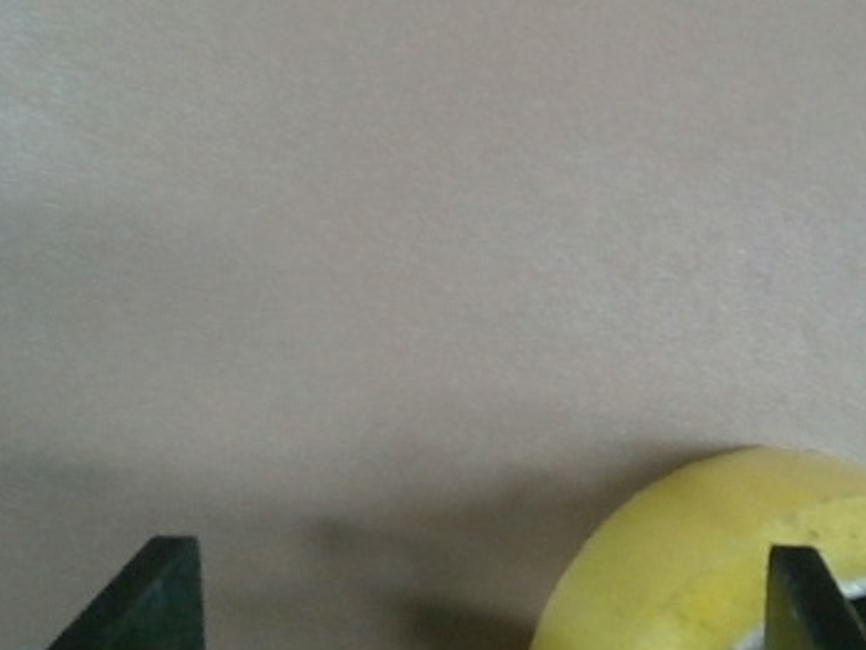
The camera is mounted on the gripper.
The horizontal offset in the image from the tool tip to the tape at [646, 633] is 2.7 cm right.
